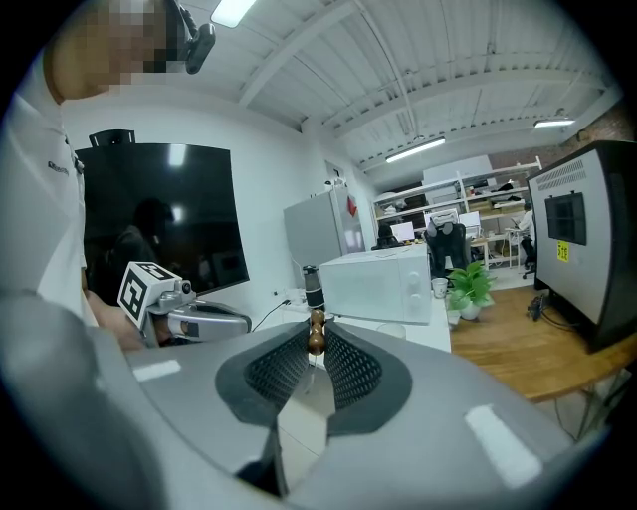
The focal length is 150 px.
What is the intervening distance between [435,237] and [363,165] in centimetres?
278.3

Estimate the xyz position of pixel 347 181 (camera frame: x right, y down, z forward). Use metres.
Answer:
(0.453, -1.097, 2.203)

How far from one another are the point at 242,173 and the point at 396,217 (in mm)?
3346

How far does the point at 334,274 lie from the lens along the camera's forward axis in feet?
2.158

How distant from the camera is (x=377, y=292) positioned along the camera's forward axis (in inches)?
21.33

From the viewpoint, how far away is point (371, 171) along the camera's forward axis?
3.736 m

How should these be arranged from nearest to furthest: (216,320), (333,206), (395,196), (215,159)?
(216,320) → (215,159) → (333,206) → (395,196)

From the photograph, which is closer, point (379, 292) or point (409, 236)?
point (379, 292)

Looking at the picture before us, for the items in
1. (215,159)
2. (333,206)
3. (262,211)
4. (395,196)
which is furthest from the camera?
(395,196)

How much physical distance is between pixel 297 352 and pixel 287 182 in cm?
165.7

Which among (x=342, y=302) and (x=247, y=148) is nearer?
(x=342, y=302)

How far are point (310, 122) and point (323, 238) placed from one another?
6.028 feet

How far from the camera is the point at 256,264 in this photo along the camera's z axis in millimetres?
1150

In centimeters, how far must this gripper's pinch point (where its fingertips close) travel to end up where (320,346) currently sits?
1.9

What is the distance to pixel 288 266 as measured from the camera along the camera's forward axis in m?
1.387

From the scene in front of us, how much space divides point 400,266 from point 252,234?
107.7 cm

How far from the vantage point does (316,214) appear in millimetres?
1175

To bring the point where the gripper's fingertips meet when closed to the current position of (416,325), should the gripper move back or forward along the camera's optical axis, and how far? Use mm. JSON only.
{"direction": "forward", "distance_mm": 353}

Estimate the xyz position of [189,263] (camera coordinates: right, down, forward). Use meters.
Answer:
(-0.529, 0.047, 0.504)

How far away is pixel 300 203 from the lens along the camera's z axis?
49.19 inches

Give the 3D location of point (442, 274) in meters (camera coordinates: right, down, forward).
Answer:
(1.559, 0.284, 1.578)

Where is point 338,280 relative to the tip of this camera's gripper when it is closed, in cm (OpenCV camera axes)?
(9.5, 7.2, 54.4)

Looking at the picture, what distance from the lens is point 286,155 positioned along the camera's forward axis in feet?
5.026

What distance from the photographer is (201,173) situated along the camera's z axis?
554 millimetres

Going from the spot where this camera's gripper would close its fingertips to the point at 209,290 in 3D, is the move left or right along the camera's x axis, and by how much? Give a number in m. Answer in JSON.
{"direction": "left", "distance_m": 0.463}

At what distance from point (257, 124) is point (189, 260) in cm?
161.7

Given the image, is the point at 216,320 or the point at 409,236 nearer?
the point at 216,320
